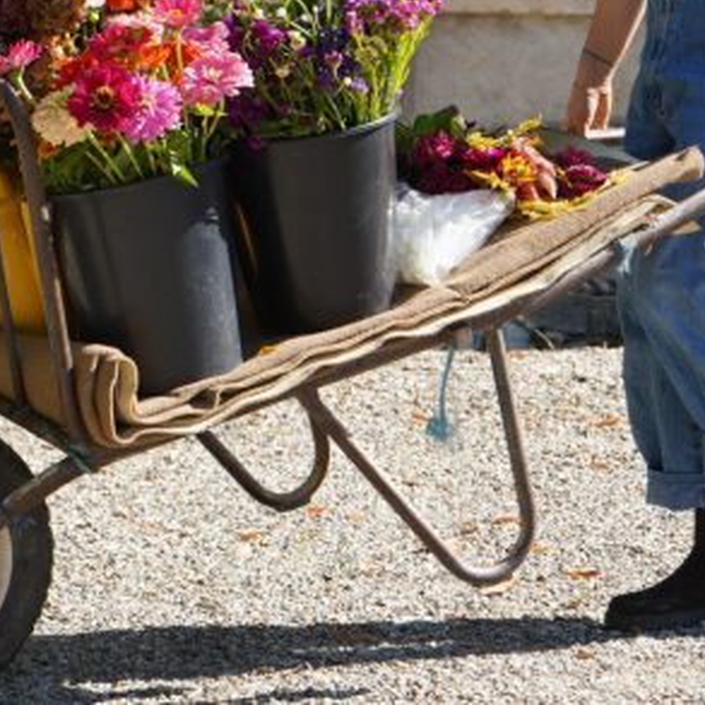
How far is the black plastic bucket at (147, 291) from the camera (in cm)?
315.0
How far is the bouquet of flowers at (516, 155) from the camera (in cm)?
352.0
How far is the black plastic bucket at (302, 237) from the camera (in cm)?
328.1
